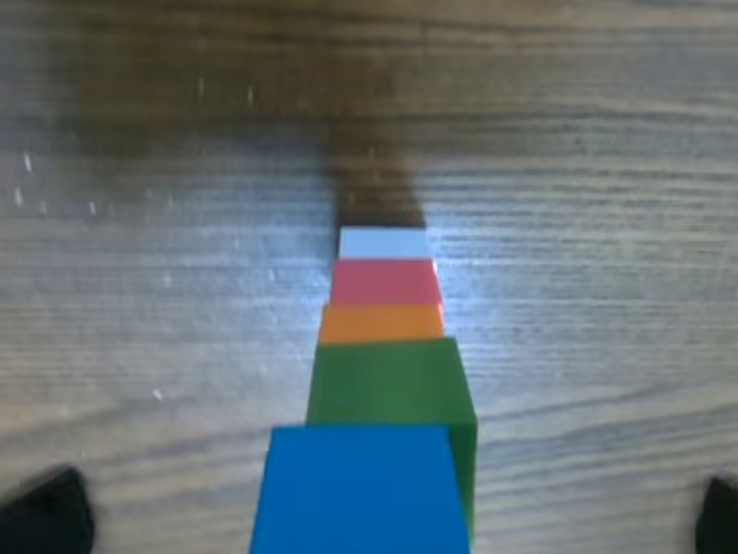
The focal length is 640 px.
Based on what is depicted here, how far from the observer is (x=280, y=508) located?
0.254ft

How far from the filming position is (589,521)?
0.775 ft

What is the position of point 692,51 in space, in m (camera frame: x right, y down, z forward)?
(0.087, -0.061, 0.171)

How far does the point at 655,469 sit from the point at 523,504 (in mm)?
50

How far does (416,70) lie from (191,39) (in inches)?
2.33

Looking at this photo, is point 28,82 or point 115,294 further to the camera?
point 115,294

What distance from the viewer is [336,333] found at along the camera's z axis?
0.12 m

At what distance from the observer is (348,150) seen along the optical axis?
0.18 m

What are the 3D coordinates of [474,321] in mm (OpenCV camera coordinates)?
(34, 14, 202)

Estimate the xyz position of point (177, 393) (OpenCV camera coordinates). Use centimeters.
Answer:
(-6.3, 3.9, 21.1)

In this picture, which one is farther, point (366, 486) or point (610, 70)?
point (610, 70)

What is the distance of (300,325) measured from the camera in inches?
7.94

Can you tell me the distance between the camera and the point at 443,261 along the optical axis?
19.4 cm

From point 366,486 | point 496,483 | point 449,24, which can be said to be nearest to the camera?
point 366,486

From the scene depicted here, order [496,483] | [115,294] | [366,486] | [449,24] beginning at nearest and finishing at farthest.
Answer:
1. [366,486]
2. [449,24]
3. [115,294]
4. [496,483]

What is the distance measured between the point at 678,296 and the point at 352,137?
0.12m

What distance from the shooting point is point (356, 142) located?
180 mm

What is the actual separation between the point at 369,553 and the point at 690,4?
0.16 meters

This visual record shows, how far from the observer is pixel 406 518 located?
7.6 cm

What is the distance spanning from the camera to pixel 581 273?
19.6cm

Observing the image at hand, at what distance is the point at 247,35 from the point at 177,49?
19 millimetres

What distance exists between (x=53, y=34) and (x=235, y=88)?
1.86 inches

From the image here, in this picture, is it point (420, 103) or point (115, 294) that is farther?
point (115, 294)
